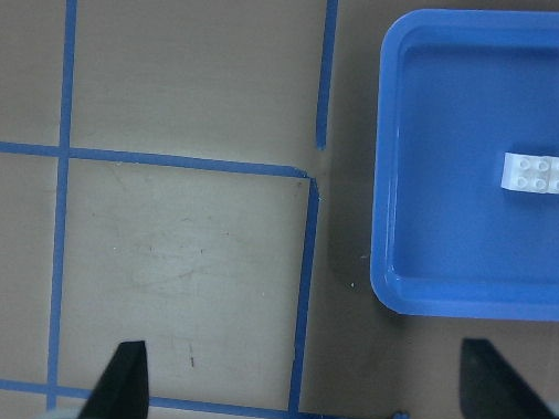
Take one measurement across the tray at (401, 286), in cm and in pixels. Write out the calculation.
Actual size ≈ 26.3 cm
Edges: (492, 318), (502, 11)
Size in the image = √((502 - 492)² + (318 - 11)²) = 307 px
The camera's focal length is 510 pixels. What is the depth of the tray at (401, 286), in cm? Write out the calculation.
Depth = focal length × actual size / size in the image = 510 × 26.3 / 307 = 43.7 cm
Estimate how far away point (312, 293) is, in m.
0.488
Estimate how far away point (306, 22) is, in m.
0.466
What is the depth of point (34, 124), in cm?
48.7
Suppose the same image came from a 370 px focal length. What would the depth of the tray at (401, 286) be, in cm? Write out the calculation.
Depth = focal length × actual size / size in the image = 370 × 26.3 / 307 = 31.7 cm
